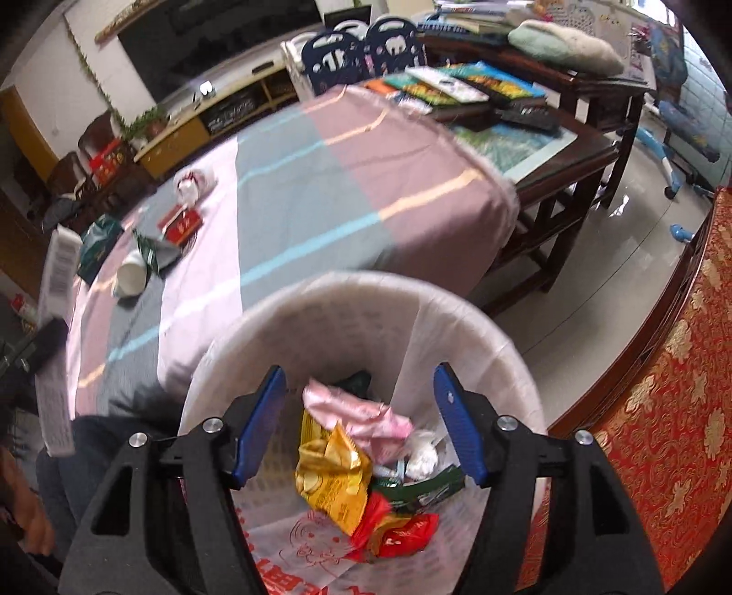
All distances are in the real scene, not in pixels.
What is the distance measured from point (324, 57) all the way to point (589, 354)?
1712 millimetres

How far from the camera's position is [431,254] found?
0.840 ft

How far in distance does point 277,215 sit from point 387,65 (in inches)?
61.71

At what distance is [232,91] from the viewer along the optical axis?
5.219 feet

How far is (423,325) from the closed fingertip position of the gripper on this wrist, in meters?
0.093

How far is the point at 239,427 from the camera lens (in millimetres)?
75

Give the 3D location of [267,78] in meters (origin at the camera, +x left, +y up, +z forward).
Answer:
(0.769, 1.765, 1.667)

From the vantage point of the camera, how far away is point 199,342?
24.4cm

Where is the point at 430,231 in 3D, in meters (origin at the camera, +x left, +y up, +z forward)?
(-0.062, 0.060, 0.249)

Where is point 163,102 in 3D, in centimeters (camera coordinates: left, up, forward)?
(178.7, 174.7, 157.9)

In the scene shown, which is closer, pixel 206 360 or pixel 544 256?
pixel 206 360

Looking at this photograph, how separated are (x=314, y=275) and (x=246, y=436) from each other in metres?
0.189

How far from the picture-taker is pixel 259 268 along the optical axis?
273 millimetres

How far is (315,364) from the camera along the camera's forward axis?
28.5cm

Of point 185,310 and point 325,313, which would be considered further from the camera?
point 185,310

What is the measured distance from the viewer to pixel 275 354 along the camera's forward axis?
0.823ft

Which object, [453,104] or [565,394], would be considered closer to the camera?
[453,104]

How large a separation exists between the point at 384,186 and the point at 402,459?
311 mm

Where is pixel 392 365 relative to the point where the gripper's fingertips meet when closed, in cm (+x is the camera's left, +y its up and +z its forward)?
(-2.8, -3.1, 14.3)

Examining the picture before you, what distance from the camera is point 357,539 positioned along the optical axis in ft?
0.561

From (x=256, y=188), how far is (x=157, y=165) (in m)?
2.270

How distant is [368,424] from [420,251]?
172mm

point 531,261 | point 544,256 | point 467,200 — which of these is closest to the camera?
point 467,200

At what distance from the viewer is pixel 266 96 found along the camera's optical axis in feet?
5.858

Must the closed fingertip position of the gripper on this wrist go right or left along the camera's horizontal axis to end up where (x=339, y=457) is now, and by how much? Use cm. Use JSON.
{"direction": "left", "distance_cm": 2.2}

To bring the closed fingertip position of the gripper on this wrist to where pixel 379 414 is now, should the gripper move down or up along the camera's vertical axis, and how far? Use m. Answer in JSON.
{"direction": "down", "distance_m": 0.077}

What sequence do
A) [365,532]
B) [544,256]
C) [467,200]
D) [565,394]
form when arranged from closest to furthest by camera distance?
1. [365,532]
2. [467,200]
3. [565,394]
4. [544,256]
